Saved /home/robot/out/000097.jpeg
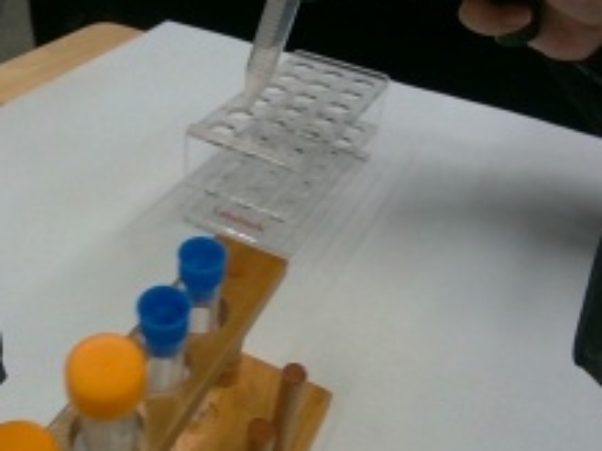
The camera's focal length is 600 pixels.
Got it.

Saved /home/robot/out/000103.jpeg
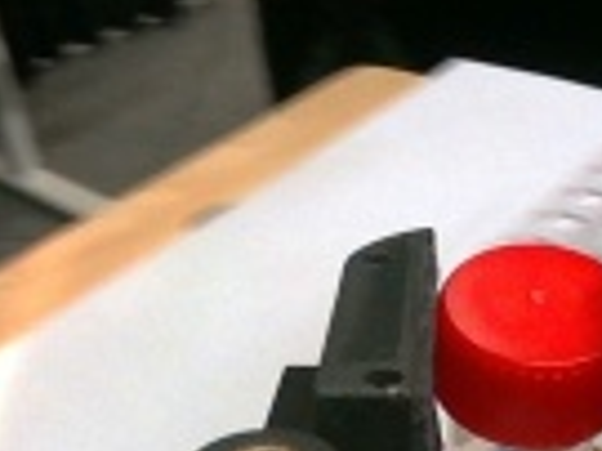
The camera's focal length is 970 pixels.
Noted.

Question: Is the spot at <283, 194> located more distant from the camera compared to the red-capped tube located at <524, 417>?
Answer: Yes.

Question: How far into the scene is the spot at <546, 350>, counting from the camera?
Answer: Approx. 8.7 centimetres.

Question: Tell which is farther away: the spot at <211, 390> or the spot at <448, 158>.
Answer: The spot at <448, 158>.

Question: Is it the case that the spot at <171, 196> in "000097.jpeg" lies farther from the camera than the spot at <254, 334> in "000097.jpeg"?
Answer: Yes.

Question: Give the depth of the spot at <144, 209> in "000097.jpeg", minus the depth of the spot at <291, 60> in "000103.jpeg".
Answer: -130.7 centimetres.

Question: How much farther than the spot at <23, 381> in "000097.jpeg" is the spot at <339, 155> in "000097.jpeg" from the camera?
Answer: Approx. 16.5 centimetres.

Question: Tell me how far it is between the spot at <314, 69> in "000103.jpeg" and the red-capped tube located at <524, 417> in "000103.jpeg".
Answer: Approx. 162.4 centimetres.

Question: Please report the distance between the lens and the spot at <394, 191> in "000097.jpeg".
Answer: Approx. 46.6 centimetres.

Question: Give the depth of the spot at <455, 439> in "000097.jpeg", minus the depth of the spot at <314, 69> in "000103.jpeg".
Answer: -138.7 centimetres.

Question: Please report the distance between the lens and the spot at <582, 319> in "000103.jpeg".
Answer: Approx. 9.0 centimetres.

